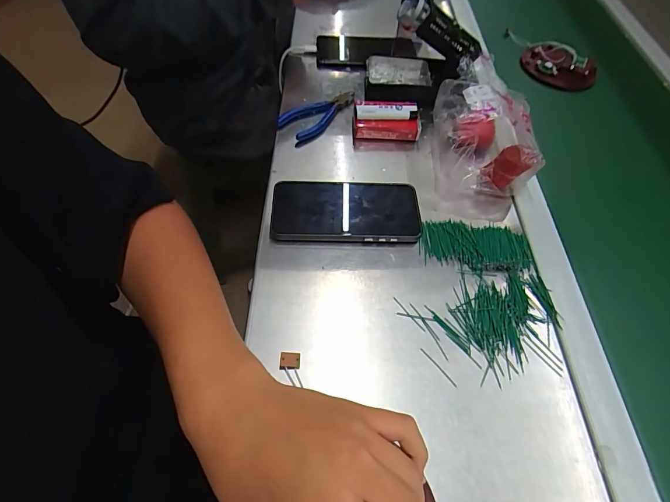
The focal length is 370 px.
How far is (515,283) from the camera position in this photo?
38.3 cm

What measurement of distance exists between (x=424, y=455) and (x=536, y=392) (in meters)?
0.14

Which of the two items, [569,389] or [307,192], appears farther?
[307,192]

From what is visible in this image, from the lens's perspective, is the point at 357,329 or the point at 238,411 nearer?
the point at 238,411

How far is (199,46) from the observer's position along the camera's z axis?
1.757 feet

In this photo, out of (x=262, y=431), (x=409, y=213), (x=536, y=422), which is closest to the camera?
(x=262, y=431)

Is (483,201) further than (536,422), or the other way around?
(483,201)

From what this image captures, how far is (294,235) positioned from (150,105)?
52.4cm

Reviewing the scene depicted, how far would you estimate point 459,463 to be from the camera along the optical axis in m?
0.29

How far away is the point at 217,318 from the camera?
0.900ft

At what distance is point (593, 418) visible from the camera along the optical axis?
12.44 inches

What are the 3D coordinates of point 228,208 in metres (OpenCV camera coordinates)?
(-0.276, -0.112, 0.968)

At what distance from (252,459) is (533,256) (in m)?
0.35

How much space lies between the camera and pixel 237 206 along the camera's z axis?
0.96 metres

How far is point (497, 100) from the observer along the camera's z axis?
1.398 feet

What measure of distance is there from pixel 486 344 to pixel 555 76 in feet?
1.64

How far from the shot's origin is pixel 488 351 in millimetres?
344

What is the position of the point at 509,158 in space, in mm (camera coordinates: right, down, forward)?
(199, -106, 419)

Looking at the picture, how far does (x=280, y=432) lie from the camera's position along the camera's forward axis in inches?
8.17

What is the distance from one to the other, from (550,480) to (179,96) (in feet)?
2.41

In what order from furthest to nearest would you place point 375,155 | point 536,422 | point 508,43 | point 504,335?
point 508,43
point 375,155
point 504,335
point 536,422

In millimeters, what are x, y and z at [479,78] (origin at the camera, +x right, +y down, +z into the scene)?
(199, -239, 510)

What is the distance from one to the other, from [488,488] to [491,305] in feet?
0.52
